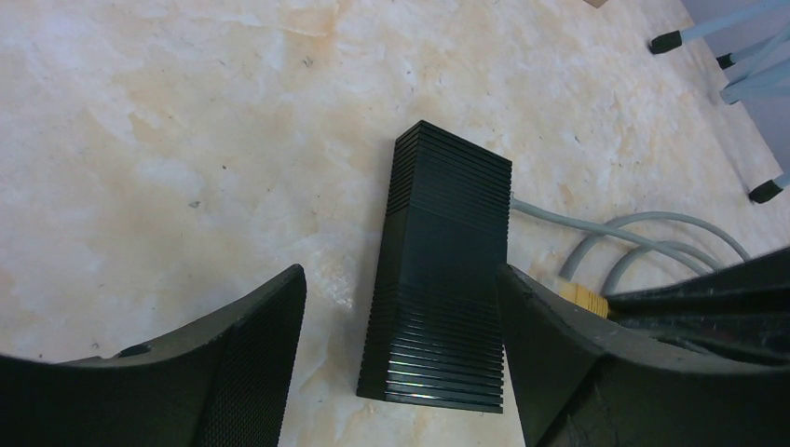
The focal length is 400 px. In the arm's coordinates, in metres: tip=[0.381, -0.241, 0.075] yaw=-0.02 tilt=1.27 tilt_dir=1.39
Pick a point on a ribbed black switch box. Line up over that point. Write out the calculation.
Ribbed black switch box: at (431, 358)
Going straight down, the gripper lands at: (347, 299)
Offset right in the picture: about 0.033 m
Offset up in the picture: about -0.027 m
Picture right, in the arm's axes = (cos(yaw), sin(yaw)) = (cos(-0.02), sin(-0.02)) = (1.000, -0.020)
Picture up, in the arm's axes = (-sin(yaw), cos(yaw)) = (0.020, 1.000)
Move = offset right * picture right + offset up * picture up = 0.033 * (1.000, -0.020) + (-0.027) * (0.020, 1.000) = (0.032, -0.028) m
Target = tip + move = (0.381, -0.241) + (0.032, -0.028) = (0.413, -0.269) m
Length of the move = sqrt(0.032^2 + (-0.028)^2) = 0.043 m
Already lined up (within 0.02 m)? 0.043 >= 0.02, so no
